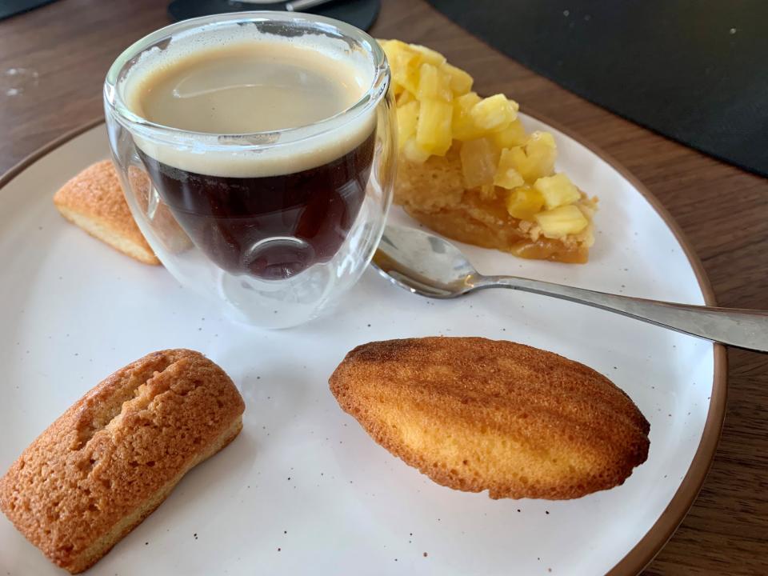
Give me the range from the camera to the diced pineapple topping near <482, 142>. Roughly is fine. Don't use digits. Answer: twenty-seven centimetres
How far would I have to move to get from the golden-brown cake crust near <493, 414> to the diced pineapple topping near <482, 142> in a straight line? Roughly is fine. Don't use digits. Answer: ten centimetres
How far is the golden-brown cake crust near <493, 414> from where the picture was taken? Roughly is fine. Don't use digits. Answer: twenty centimetres
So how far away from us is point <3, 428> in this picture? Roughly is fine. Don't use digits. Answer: twenty-two centimetres
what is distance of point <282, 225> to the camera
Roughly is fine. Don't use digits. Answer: twenty-four centimetres
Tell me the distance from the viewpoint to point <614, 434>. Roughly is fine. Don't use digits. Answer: twenty centimetres
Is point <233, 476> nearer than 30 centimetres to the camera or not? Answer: yep
